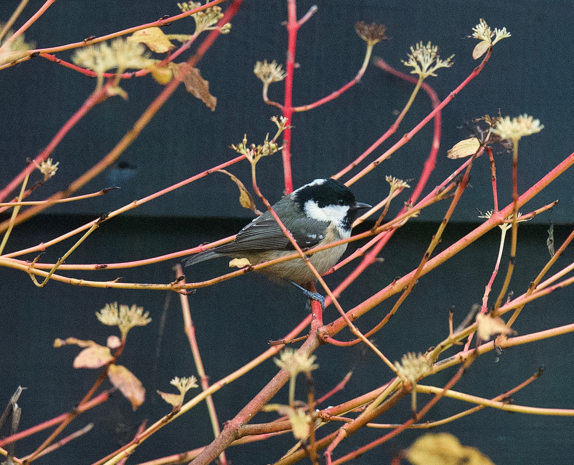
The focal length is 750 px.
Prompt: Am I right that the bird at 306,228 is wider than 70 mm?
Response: No.

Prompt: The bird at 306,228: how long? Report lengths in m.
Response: 0.103

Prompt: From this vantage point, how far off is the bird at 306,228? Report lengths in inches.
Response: 16.4

